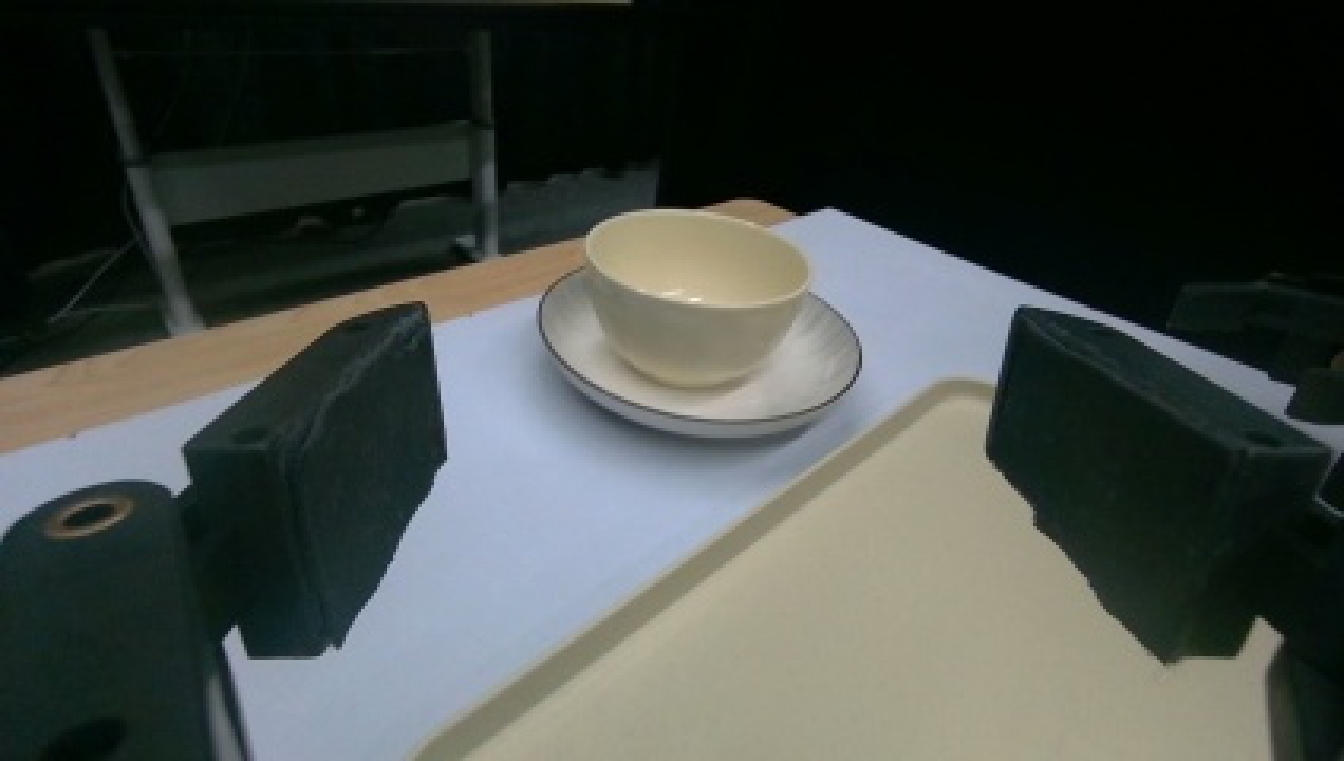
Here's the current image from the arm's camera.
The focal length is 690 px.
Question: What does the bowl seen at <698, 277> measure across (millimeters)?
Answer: 105

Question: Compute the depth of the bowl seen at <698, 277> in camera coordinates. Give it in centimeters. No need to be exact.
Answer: 42

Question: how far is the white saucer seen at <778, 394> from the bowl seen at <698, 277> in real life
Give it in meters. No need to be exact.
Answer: 0.09

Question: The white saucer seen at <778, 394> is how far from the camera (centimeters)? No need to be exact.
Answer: 38

